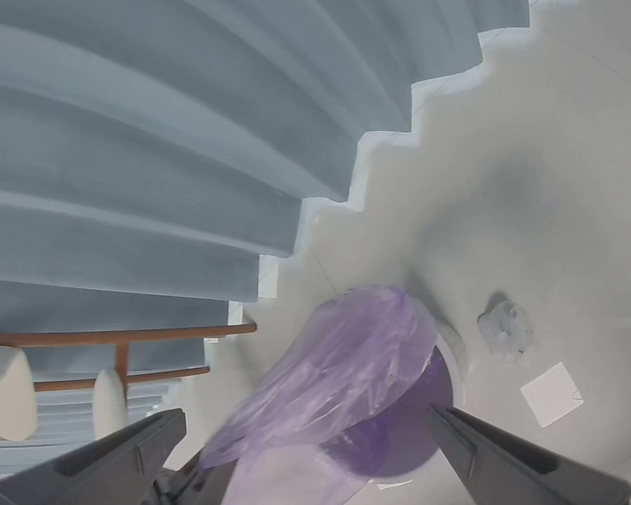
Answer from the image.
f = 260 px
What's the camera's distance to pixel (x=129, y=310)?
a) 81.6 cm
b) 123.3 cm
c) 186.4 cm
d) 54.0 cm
d
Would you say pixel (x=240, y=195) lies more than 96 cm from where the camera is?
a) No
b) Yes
a
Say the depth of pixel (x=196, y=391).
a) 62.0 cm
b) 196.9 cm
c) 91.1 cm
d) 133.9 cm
c
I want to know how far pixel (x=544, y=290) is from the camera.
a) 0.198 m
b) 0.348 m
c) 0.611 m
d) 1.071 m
b
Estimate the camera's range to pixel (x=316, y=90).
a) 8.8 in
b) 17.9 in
b
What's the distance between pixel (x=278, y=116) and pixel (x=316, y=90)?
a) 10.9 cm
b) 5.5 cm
a
